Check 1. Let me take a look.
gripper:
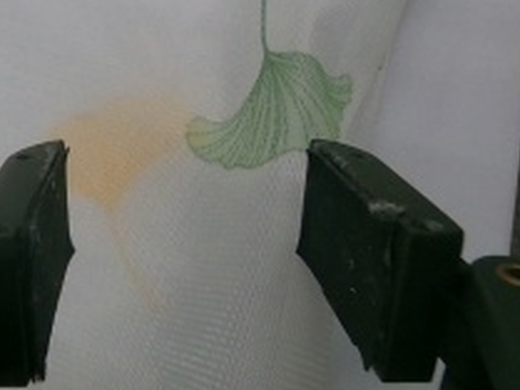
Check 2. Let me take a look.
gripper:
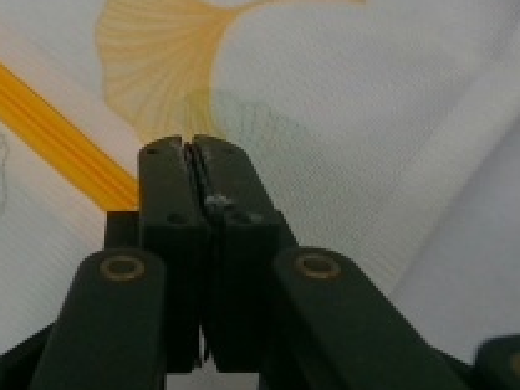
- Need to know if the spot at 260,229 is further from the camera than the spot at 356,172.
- No.
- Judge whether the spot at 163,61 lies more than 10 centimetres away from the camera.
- Yes.
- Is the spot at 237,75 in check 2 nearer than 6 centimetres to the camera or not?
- No.
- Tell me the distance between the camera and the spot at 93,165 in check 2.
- 12.7 centimetres.
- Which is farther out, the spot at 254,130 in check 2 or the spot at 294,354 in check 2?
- The spot at 254,130 in check 2.
